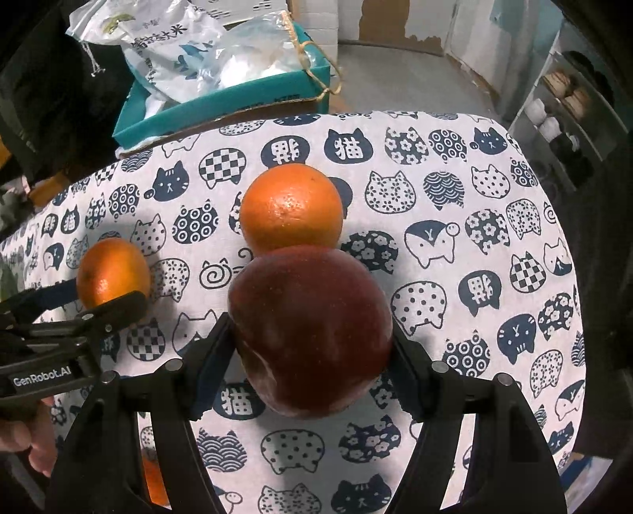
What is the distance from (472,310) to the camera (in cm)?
14.3

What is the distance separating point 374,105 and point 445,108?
33.4cm

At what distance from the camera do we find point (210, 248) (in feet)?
0.570

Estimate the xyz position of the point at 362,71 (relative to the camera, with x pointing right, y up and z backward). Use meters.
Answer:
(0.262, 0.851, -0.872)

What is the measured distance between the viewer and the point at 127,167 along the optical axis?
0.602 feet

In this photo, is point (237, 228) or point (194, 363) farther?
point (237, 228)

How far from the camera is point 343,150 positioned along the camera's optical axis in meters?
0.178

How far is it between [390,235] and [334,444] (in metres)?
0.151

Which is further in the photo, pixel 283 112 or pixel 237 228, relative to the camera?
pixel 283 112

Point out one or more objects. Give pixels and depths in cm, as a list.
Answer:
- cloth (495, 297): 14.1 cm
- red apple (311, 332): 7.1 cm
- orange (292, 208): 12.4 cm

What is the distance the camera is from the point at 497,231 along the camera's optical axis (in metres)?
0.152

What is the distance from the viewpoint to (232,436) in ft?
0.417

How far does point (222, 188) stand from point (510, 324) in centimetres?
25.0

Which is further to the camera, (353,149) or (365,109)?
(365,109)

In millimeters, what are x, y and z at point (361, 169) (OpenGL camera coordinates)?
(42, 67, -178)

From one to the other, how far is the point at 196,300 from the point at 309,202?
4.28 inches

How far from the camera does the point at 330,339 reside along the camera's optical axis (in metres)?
0.071

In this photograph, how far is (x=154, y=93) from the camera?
30.7 cm
